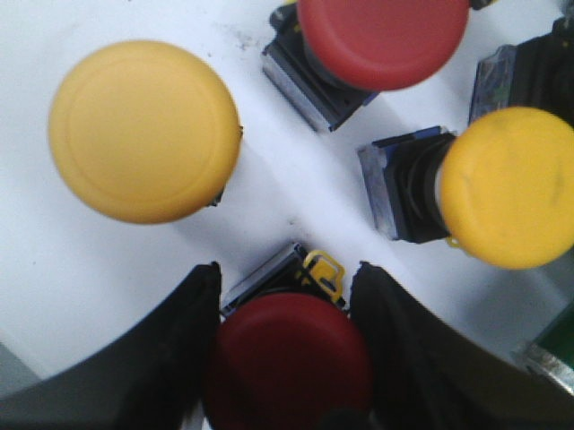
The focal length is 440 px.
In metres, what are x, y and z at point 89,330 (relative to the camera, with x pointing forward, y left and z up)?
(0.161, 0.072, -0.049)

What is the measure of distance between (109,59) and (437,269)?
14.4 cm

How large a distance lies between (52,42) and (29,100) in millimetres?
22

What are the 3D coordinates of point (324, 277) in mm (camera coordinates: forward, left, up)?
(158, -13, -30)

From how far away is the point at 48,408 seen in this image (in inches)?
2.30

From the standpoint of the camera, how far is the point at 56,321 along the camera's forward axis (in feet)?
0.524

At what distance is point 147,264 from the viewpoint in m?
0.163

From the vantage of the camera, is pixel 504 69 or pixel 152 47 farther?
pixel 504 69

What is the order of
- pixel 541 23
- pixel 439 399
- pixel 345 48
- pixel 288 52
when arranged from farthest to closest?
pixel 541 23
pixel 288 52
pixel 345 48
pixel 439 399

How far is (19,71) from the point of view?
0.510 ft

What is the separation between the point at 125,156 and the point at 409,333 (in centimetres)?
6.6

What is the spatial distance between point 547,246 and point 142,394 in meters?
0.092

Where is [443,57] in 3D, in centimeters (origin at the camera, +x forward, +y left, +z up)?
(9.8, -3.4, 3.0)

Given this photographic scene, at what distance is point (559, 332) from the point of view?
121mm

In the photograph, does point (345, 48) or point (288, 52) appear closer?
point (345, 48)

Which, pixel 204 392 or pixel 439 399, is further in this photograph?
pixel 204 392

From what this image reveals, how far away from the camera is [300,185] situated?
0.558 feet

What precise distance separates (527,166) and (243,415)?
8.5 centimetres

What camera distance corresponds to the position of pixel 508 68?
0.510 ft

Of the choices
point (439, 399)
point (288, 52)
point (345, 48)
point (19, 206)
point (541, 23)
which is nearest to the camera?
point (439, 399)

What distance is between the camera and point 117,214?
0.089m

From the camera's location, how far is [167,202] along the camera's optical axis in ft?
0.293

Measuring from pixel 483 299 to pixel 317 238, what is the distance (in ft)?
0.243
